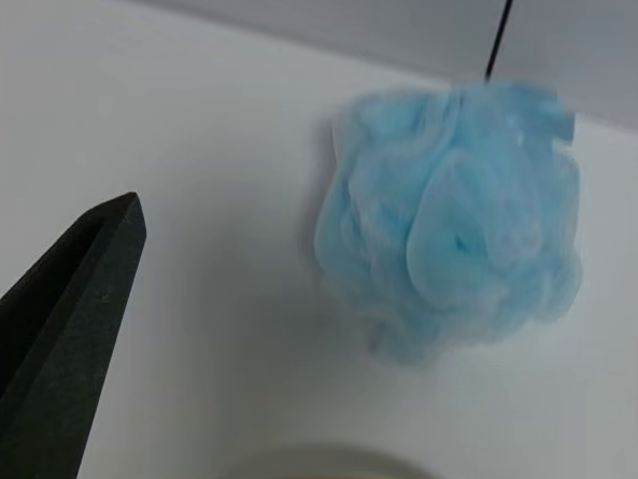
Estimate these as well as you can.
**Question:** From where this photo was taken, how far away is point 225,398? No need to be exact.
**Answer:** about 39 centimeters

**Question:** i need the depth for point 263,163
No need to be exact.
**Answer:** about 45 centimeters

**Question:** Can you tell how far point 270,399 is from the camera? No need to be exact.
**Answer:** about 38 centimeters

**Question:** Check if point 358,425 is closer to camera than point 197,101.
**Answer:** yes

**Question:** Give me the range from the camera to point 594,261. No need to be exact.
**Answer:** about 42 centimeters

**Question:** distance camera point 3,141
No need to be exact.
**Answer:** about 46 centimeters

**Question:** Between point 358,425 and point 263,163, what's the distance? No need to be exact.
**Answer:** about 18 centimeters

